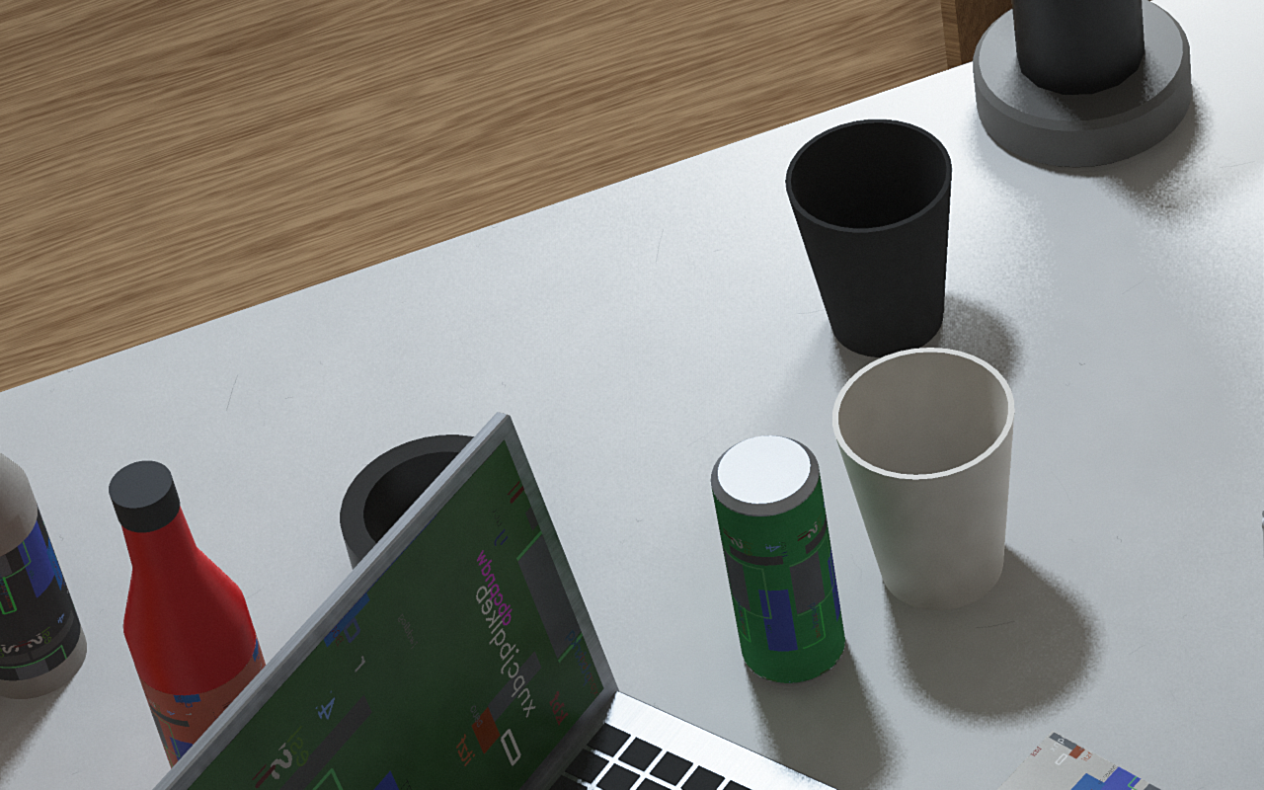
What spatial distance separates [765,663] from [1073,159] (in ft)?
1.321

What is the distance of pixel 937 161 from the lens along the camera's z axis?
6.839ft

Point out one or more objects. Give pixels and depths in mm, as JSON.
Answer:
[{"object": "bottle", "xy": [179, 612], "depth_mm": 1839}, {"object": "can", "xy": [778, 558], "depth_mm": 1898}]

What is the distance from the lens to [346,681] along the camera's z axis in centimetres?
179.9

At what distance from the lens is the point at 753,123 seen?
352.7cm

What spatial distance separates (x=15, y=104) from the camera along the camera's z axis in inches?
145.42

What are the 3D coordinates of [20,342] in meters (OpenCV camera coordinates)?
(-0.542, -0.047, 3.460)

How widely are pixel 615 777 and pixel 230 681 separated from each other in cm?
19.9

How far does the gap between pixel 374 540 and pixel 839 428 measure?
0.271 m

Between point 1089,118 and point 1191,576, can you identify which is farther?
point 1089,118

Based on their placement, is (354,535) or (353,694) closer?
(353,694)

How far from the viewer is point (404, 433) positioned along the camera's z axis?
7.002 feet

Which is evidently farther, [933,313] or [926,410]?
[933,313]

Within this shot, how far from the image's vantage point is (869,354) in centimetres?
212.4

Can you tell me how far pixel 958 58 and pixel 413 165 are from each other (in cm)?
53.3

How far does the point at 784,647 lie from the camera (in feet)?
6.380

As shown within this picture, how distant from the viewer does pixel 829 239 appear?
205.4 cm

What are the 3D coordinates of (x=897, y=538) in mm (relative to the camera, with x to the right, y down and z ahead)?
(132, 72, 1949)
